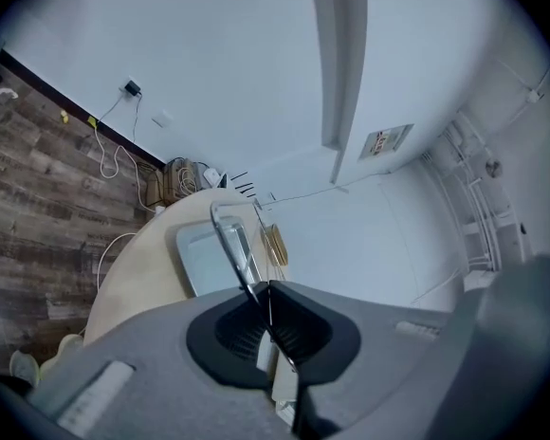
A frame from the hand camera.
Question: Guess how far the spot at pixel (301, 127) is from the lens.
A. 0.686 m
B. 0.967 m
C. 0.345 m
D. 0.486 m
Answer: B

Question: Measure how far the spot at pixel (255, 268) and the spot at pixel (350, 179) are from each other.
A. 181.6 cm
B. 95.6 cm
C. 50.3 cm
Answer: A

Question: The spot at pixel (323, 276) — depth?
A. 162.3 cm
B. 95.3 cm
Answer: A

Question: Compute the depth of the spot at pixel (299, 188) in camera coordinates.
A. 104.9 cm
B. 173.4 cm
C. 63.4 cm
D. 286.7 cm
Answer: B

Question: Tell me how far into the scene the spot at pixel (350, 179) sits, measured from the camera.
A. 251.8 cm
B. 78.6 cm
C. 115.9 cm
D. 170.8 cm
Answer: D

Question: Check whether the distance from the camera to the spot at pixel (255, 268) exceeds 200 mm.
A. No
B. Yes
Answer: B

